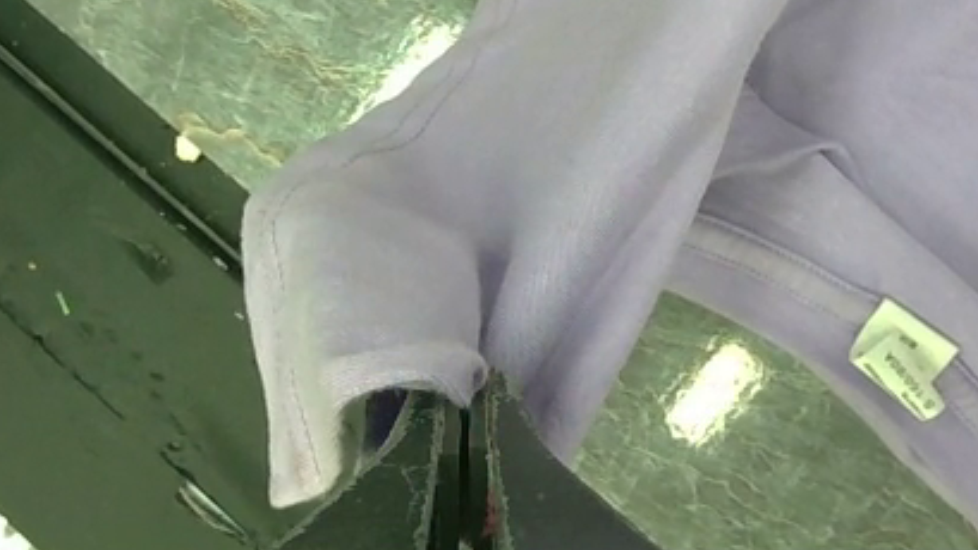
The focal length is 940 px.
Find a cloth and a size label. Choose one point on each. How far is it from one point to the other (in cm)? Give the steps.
Cloth: at (897, 39), depth ~ 27.0 cm
Size label: at (902, 352), depth ~ 26.8 cm
Offset across the image ~ 9.1 cm
Depth offset = 27.0 - 26.8 = 0.2 cm
Straight-line distance = sqrt(offset across the image**2 + depth offset**2) = sqrt(9.1**2 + 0.2**2) = 9.1 cm
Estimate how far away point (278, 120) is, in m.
0.30
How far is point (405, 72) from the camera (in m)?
0.29
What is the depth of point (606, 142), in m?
0.19
